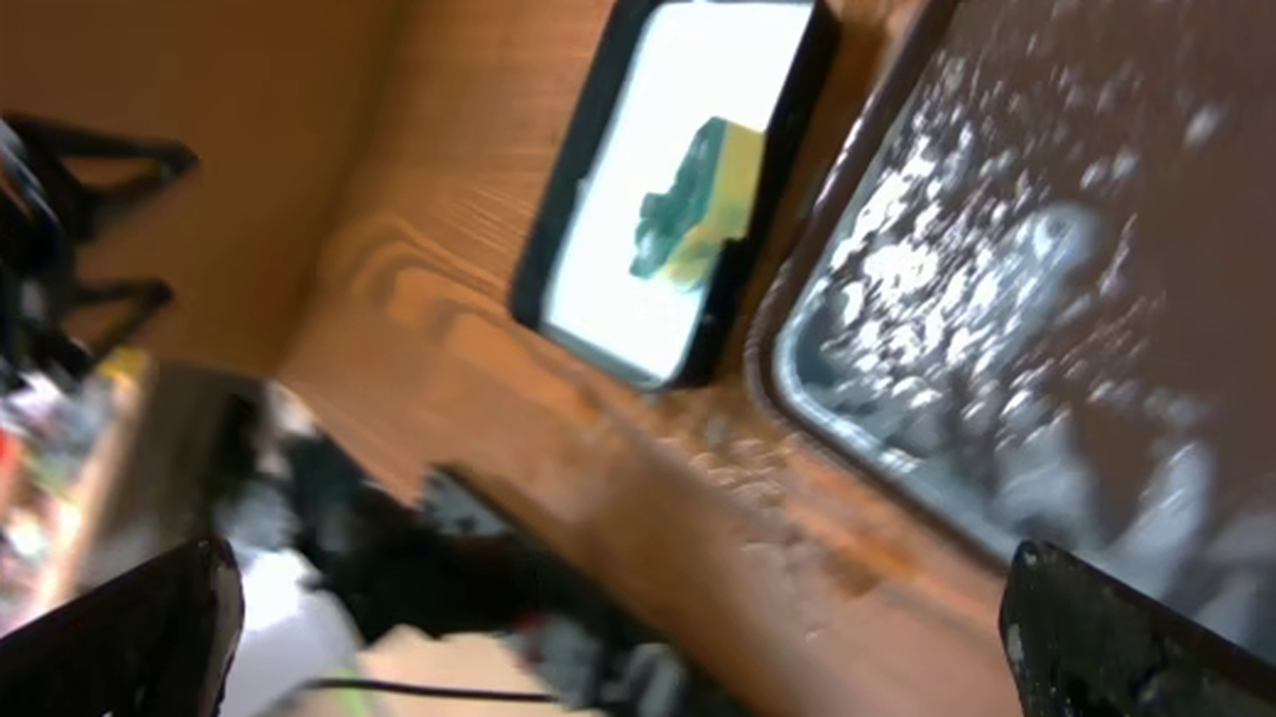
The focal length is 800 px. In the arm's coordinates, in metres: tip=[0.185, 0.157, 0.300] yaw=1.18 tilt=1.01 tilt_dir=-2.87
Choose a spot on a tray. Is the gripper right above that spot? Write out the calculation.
Tray: pixel (1120, 265)
Going straight down, the gripper lands at: (1185, 549)
Gap right in the image ≈ -0.005 m
Gap up in the image ≈ 0.118 m
Image right, in the arm's axes = (cos(yaw), sin(yaw)) = (cos(1.18), sin(1.18)) = (0.381, 0.925)
Image up, in the arm's axes = (-sin(yaw), cos(yaw)) = (-0.925, 0.381)
Move = gap right × image right + gap up × image up = -0.005 × (0.381, 0.925) + 0.118 × (-0.925, 0.381) = (-0.111, 0.040) m
Target = tip + move = (0.185, 0.157) + (-0.111, 0.040) = (0.074, 0.197) m
Distance to move = √((-0.111)² + 0.040²) = 0.118 m
Lined up (within 0.02 m)? 0.118 ≥ 0.02, so no
